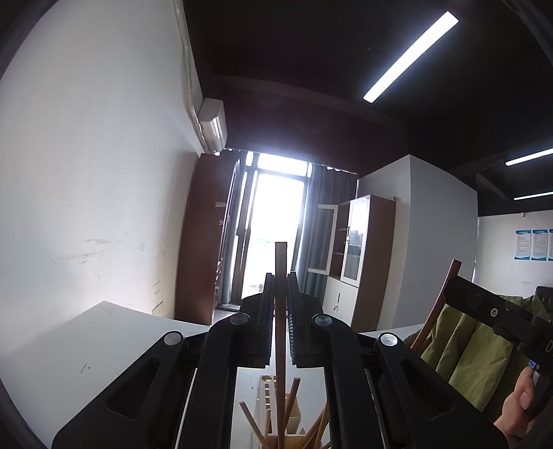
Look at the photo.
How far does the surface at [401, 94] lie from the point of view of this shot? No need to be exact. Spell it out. One hundred seventy-seven centimetres
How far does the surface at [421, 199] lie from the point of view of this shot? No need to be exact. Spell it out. Two hundred eight centimetres
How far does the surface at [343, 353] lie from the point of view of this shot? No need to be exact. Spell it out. Six centimetres
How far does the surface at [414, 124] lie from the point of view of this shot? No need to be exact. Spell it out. Two hundred nineteen centimetres
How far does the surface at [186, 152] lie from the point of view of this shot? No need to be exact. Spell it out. One hundred seventy-nine centimetres
